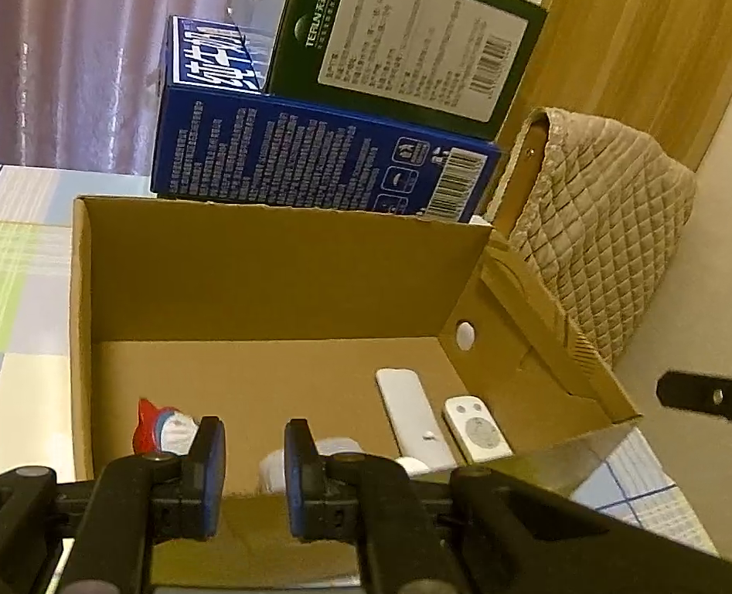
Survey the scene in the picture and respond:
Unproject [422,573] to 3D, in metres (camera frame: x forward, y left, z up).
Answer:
(0.066, -0.008, -0.034)

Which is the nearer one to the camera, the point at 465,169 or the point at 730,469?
the point at 465,169

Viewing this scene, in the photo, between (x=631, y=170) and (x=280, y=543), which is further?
(x=631, y=170)

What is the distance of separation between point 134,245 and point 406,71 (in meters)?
0.234

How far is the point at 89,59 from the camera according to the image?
1185mm

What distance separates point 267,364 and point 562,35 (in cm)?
56.2

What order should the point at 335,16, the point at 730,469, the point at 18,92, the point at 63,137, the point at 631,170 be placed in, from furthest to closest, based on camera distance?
1. the point at 63,137
2. the point at 18,92
3. the point at 730,469
4. the point at 631,170
5. the point at 335,16

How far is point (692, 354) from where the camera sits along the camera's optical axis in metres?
0.959

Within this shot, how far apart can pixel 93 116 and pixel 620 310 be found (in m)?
1.271

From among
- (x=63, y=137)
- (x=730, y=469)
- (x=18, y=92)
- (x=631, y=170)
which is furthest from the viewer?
(x=63, y=137)

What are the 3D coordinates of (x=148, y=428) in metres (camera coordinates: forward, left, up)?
(0.317, 0.126, -0.078)

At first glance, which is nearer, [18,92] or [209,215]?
[209,215]

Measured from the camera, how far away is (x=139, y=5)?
3.779ft

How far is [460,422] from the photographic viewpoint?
0.458 m

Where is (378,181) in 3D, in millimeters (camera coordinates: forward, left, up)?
(463, -11, 93)

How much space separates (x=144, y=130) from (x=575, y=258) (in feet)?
3.597

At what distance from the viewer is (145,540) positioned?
7.0cm

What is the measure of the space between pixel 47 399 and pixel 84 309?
12.3cm

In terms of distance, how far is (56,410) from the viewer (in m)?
0.346

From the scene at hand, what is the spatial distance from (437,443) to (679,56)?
0.736m

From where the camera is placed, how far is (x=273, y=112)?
396mm

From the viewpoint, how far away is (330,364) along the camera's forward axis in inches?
18.75

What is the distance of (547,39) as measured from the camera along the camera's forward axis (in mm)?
665
